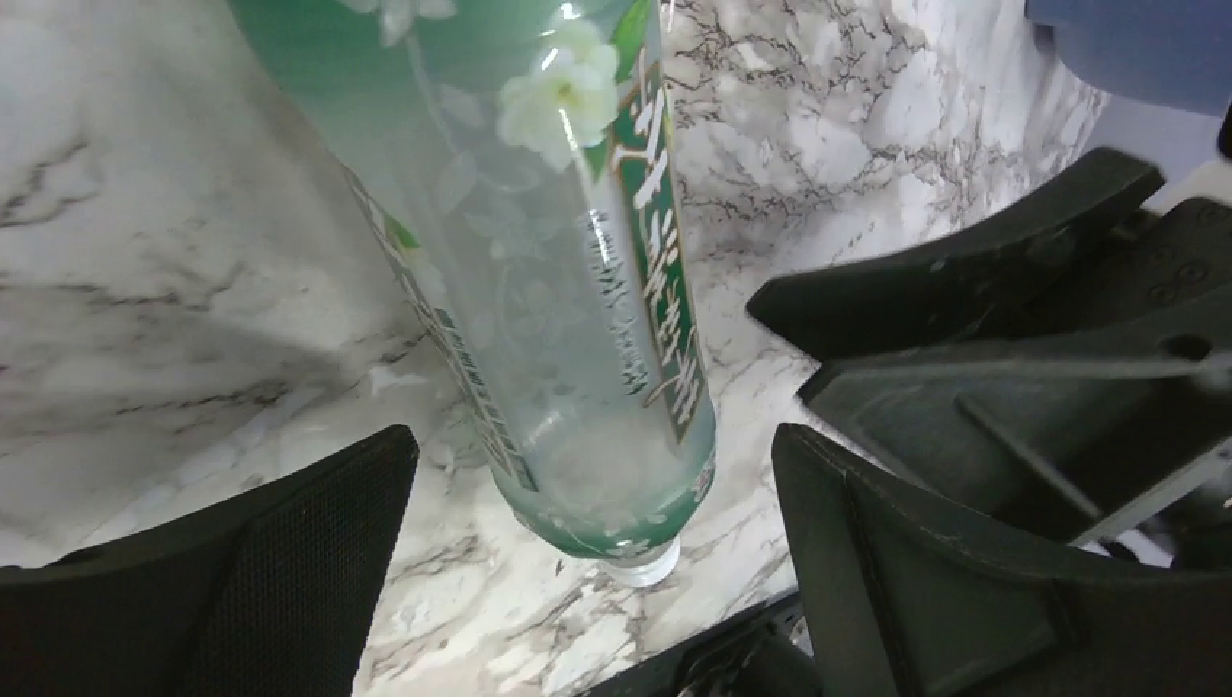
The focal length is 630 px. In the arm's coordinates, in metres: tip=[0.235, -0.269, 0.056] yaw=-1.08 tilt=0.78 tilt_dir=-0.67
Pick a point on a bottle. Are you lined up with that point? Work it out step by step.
Bottle: pixel (485, 105)
Going straight down, the gripper lands at: (591, 434)
Offset right in the image ≈ -0.026 m
Offset up in the image ≈ 0.079 m
Image right, in the arm's axes = (cos(yaw), sin(yaw)) = (cos(-1.08), sin(-1.08)) = (0.471, -0.882)
Image up, in the arm's axes = (-sin(yaw), cos(yaw)) = (0.882, 0.471)
Move = offset right × image right + offset up × image up = -0.026 × (0.471, -0.882) + 0.079 × (0.882, 0.471) = (0.057, 0.060) m
Target = tip + move = (0.235, -0.269) + (0.057, 0.060) = (0.292, -0.209) m
Distance to move = √(0.057² + 0.060²) = 0.083 m
Lined up (within 0.02 m)? 0.083 ≥ 0.02, so no
